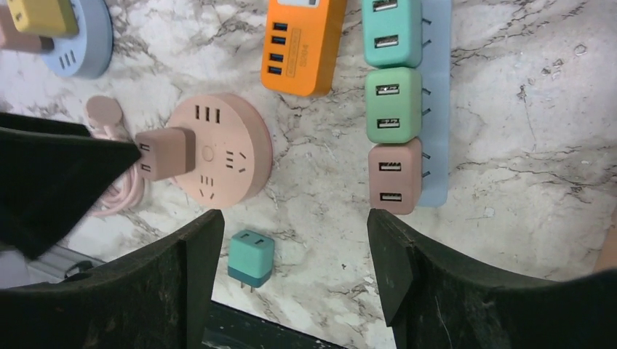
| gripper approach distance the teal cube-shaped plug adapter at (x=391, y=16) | 82 millimetres. |
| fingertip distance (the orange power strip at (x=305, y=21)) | 148 millimetres. |
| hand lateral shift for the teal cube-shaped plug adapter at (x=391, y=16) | Right: 48 millimetres. |
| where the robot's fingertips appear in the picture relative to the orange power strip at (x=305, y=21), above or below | Below. |
